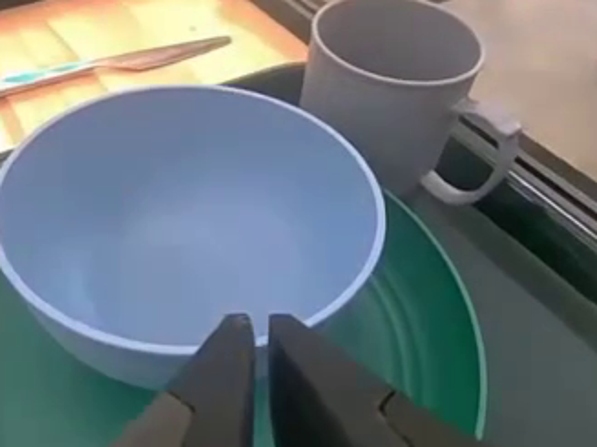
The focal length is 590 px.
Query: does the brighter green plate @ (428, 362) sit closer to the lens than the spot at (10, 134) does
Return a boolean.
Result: true
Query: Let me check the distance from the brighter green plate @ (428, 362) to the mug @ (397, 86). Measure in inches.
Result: It comes to 4.9 inches.
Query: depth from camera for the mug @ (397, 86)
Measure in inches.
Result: The mug @ (397, 86) sits about 11.2 inches away.
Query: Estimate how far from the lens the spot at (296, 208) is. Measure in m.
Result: 0.272 meters.
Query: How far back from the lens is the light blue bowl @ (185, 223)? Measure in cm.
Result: 28.4 centimeters, roughly.
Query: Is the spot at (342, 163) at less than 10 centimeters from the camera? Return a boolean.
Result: false
